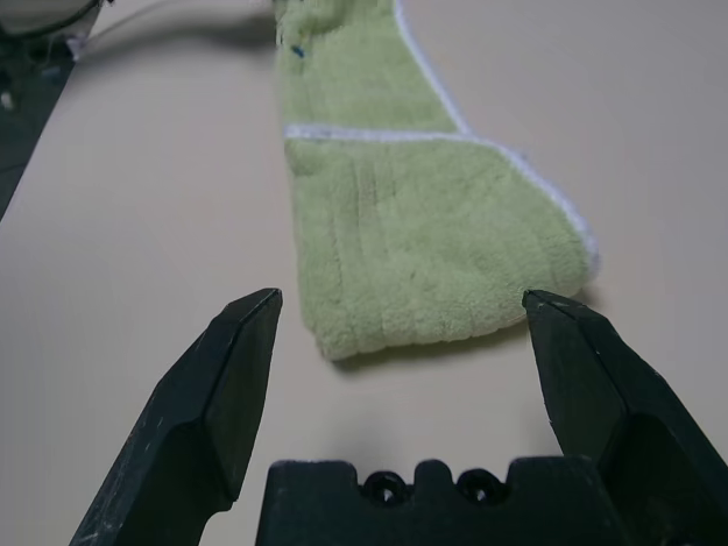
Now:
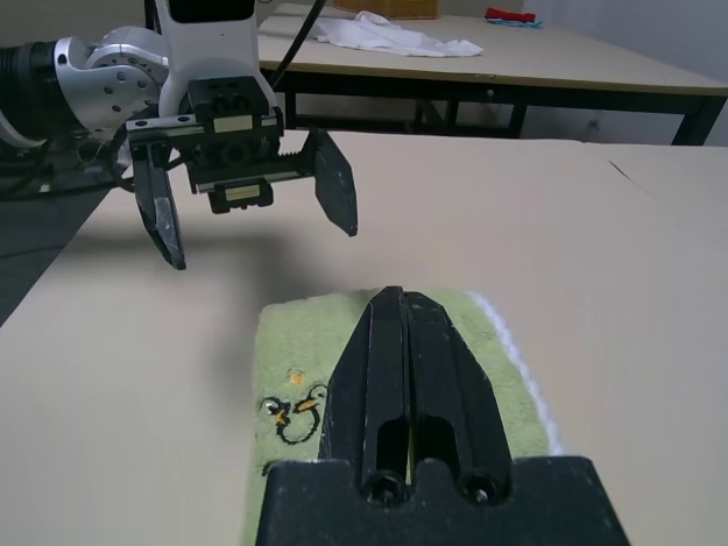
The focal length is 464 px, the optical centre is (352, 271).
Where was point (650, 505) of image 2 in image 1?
[573, 135]
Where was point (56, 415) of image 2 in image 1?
[127, 134]
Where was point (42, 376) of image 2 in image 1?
[107, 116]
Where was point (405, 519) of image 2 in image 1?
on the gripper
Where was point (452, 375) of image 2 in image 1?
on the gripper
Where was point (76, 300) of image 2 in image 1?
[112, 73]
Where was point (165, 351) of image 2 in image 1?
[196, 93]
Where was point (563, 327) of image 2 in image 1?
[519, 48]
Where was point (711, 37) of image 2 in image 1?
out of view
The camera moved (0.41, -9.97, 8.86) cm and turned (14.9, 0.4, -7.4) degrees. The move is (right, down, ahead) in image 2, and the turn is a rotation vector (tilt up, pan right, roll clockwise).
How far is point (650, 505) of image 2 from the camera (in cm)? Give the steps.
Same point in image 1: (573, 135)
Lens distortion: small
With the camera's turn undone = (573, 135) rotated by (-14.9, -0.4, 7.4) degrees = (569, 287)
Shift in y = 287 - 505 = -218 px
Pixels from centre = 287 - 271 = 16 px
Depth = (focal length * move down - pixels from centre * move ahead) / shift = (464 * (-9.97) - 16 * 8.86) / (-218) = (-4626.08 - 141.76) / (-218) = -4767.84 / (-218) = 21.9 cm
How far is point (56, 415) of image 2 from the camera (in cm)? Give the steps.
Same point in image 1: (127, 134)
Lens distortion: small
With the camera's turn undone = (127, 134) rotated by (-14.9, -0.4, 7.4) degrees = (145, 232)
Shift in y = 232 - 415 = -183 px
Pixels from centre = 232 - 271 = -39 px
Depth = (focal length * move down - pixels from centre * move ahead) / shift = (464 * (-9.97) - (-39) * 8.86) / (-183) = (-4626.08 - (-345.54)) / (-183) = -4280.54 / (-183) = 23.4 cm
